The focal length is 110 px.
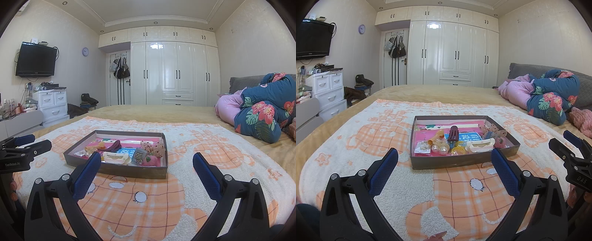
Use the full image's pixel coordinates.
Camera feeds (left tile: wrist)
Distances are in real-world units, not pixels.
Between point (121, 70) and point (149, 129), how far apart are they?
306.5cm

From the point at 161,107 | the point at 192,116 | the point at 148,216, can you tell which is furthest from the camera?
the point at 161,107

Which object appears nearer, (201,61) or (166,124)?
(166,124)

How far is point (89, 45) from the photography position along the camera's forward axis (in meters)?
2.181

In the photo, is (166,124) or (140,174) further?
(166,124)

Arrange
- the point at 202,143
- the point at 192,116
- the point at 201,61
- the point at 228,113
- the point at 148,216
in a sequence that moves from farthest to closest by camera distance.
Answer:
the point at 201,61 → the point at 192,116 → the point at 228,113 → the point at 202,143 → the point at 148,216

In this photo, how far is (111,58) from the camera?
10.266 feet

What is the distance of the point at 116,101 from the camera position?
3471 mm

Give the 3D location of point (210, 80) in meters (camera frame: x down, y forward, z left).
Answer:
(-1.037, 2.435, -1.622)

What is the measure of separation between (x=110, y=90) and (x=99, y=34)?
1898 millimetres

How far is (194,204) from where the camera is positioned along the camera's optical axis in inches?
6.09

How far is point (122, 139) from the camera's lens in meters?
0.469

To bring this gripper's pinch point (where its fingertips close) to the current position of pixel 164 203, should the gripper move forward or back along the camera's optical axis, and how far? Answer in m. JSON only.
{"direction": "forward", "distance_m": 0.042}

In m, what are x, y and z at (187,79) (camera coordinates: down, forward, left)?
(-1.042, 2.538, -0.994)

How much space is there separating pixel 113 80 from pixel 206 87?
2724mm

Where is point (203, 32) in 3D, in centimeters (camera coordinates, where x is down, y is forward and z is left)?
(-248.3, 209.8, -157.9)

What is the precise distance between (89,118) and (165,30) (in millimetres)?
2940

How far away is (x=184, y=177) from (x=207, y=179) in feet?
0.646

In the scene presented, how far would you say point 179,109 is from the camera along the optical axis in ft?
4.342

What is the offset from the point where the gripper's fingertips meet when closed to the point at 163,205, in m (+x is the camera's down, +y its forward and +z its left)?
(0.117, 0.037, -0.029)

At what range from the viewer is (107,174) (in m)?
0.258

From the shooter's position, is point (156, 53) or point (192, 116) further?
point (156, 53)

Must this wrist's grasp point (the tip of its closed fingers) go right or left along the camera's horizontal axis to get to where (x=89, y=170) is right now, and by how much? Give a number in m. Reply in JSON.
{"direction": "left", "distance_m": 0.047}

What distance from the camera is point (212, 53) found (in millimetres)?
2233

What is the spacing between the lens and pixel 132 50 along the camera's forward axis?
252.2 cm

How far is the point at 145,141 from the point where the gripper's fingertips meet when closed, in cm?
33.0

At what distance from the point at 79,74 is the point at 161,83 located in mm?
1972
